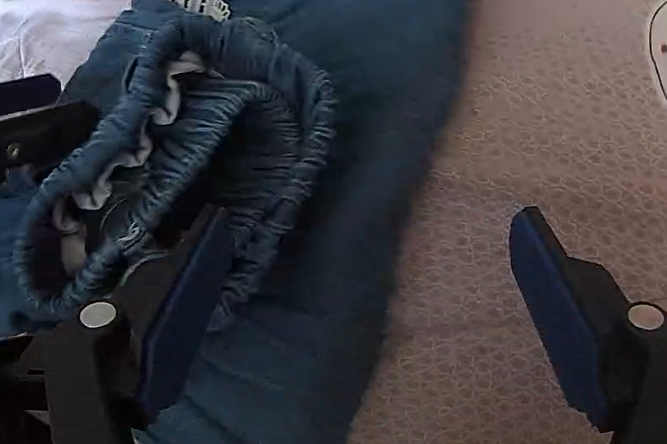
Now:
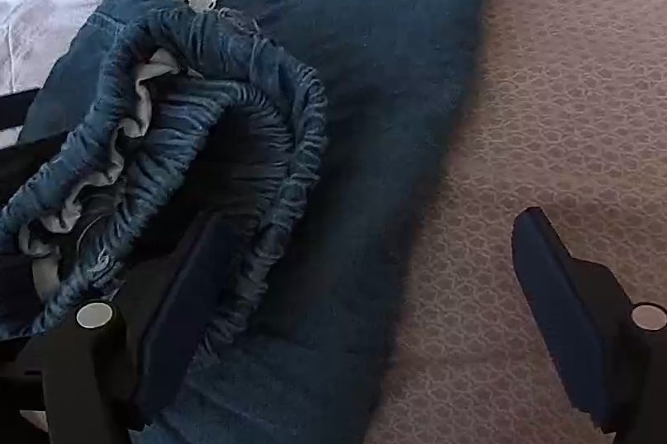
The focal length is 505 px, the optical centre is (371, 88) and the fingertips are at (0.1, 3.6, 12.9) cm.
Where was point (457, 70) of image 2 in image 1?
[444, 77]
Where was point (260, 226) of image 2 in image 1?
[271, 204]
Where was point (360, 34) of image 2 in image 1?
[359, 46]
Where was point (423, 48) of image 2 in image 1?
[415, 58]
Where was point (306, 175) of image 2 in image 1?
[316, 159]
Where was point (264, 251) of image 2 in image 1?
[276, 222]
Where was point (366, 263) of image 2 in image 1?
[363, 243]
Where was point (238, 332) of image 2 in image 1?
[252, 294]
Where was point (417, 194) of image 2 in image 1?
[407, 184]
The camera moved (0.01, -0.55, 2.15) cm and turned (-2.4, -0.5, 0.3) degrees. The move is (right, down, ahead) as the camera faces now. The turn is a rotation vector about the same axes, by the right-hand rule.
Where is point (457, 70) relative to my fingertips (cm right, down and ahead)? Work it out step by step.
Match in image 1: (444, 77)
Lens distortion: small
Without the rotation = (444, 77) rotated by (2.4, 0.5, -0.3) degrees = (449, 55)
Shift in y = 55 - 70 = -15 px
Pixels from centre = 55 - 88 = -33 px
Depth = (focal length * move down - pixels from centre * move ahead) / shift = (505 * (-0.55) - (-33) * 2.15) / (-15) = (-277.75 - (-70.95)) / (-15) = -206.8 / (-15) = 13.8 cm
Right of the camera = (x - centre x) * depth / focal length = (457 - 371) * 13.8 / 505 = 2.4 cm
Down from the camera = (y - centre y) * depth / focal length = (70 - 88) * 13.8 / 505 = -0.5 cm
From the fingertips = (right, down, depth) - fingertips = (2.4, -0.5, 13.8) - (0.1, 3.6, 12.9) = (2.3, -4.1, 0.9) cm
Between the fingers? no
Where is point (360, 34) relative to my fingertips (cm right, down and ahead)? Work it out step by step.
Match in image 1: (359, 46)
Lens distortion: small
Without the rotation = (359, 46) rotated by (2.4, 0.5, -0.3) degrees = (363, 25)
Shift in y = 25 - 34 = -9 px, too small to triangulate
Estimated depth ≈ 16.0 cm
Right of the camera = (x - centre x) * depth / focal length = (360 - 371) * 16.0 / 505 = -0.3 cm
Down from the camera = (y - centre y) * depth / focal length = (34 - 88) * 16.0 / 505 = -1.7 cm
From the fingertips = (right, down, depth) - fingertips = (-0.3, -1.7, 16.0) - (0.1, 3.6, 12.9) = (-0.4, -5.3, 3.1) cm
Between the fingers? no
